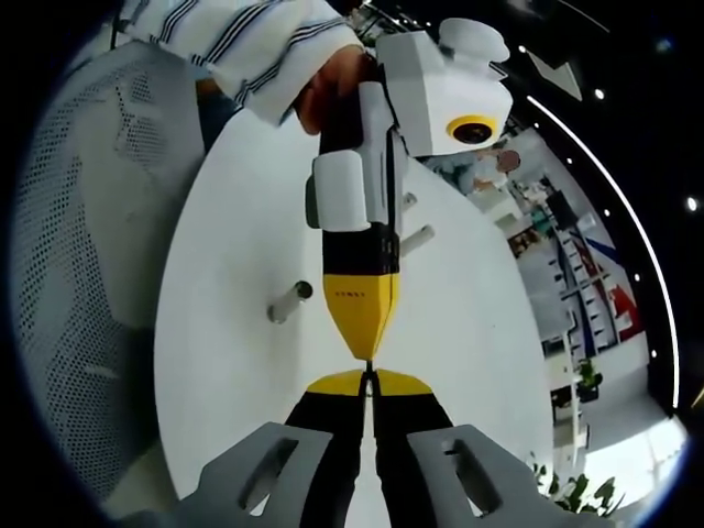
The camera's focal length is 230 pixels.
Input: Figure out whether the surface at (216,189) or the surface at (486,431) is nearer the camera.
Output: the surface at (216,189)
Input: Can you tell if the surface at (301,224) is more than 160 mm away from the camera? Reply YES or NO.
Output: YES
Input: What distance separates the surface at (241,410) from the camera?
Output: 137 mm
